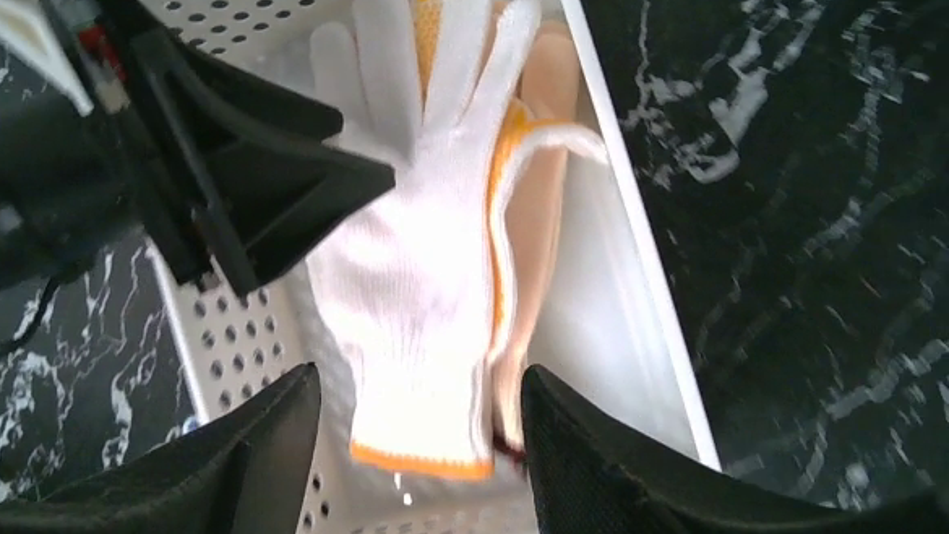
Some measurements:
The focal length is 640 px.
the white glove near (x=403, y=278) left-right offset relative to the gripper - left: 11mm
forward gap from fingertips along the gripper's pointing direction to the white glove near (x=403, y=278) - 120mm
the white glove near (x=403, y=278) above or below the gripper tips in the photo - above
